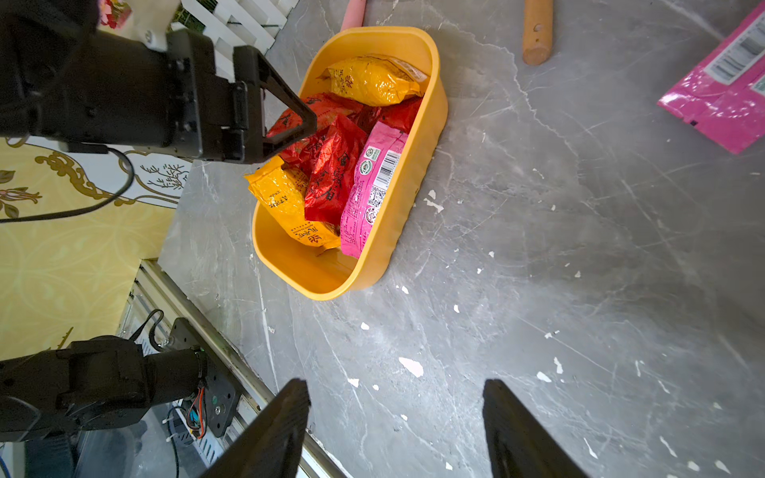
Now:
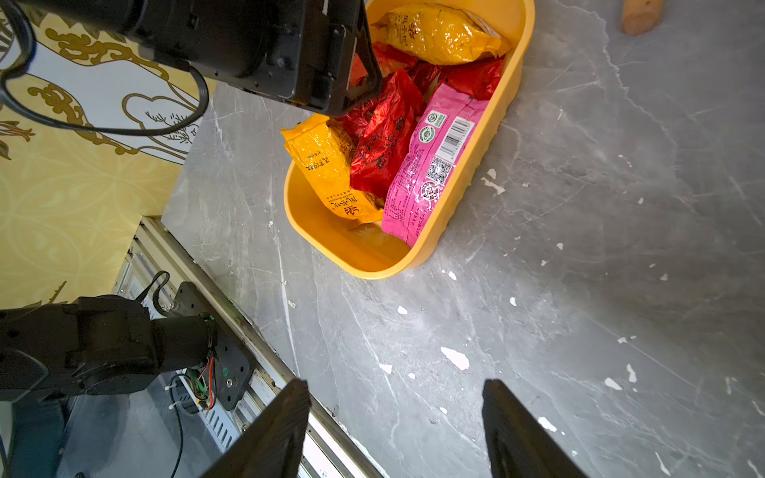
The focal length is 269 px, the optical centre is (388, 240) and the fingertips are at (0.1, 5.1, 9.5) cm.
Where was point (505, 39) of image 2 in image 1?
[424, 81]
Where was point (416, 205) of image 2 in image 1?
[363, 229]
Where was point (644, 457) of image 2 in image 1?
[574, 443]
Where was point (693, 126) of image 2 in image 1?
[589, 139]
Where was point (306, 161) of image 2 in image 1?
[269, 200]
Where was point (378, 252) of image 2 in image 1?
[339, 273]
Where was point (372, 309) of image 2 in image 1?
[339, 328]
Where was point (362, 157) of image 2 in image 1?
[312, 192]
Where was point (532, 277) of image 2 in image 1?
[471, 284]
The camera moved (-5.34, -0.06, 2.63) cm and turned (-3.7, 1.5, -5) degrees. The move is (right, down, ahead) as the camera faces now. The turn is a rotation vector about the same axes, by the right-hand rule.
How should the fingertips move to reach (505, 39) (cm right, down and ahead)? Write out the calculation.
Match in image 1: (424, 81)
Lens distortion: small
With the camera's turn undone = (424, 81) rotated by (3.7, -1.5, 5) degrees = (433, 61)
Shift in x = 433 − 505 = -72 px
Pixels from centre = 433 − 388 = 45 px
Depth = (focal length × move right − pixels from centre × move ahead) / shift = (269 × (-5.34) − 45 × 2.63) / (-72) = (-1436.46 − 118.35) / (-72) = -1554.81 / (-72) = 21.6 cm
Right of the camera ≈ 9.4 cm
Down from the camera ≈ -15.0 cm
Offset = (right, down, depth) − fingertips = (9.4, -15.0, 21.6) − (0.1, 5.1, 9.5) = (9.3, -20.1, 12.1) cm
If I closed now, would that point be between the fingertips? no
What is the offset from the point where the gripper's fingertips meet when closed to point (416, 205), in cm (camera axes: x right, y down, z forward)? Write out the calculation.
Match in image 1: (363, 229)
Lens distortion: small
With the camera's turn undone = (363, 229) rotated by (3.7, -1.5, 5) degrees = (358, 209)
Shift in x = 358 − 416 = -58 px
Pixels from centre = 358 − 388 = -30 px
Depth = (focal length × move right − pixels from centre × move ahead) / shift = (269 × (-5.34) − (-30) × 2.63) / (-58) = (-1436.46 − (-78.9)) / (-58) = -1357.56 / (-58) = 23.4 cm
Right of the camera ≈ 2.5 cm
Down from the camera ≈ -2.8 cm
Offset = (right, down, depth) − fingertips = (2.5, -2.8, 23.4) − (0.1, 5.1, 9.5) = (2.4, -7.9, 13.9) cm
If I closed now, would that point be between the fingertips? no
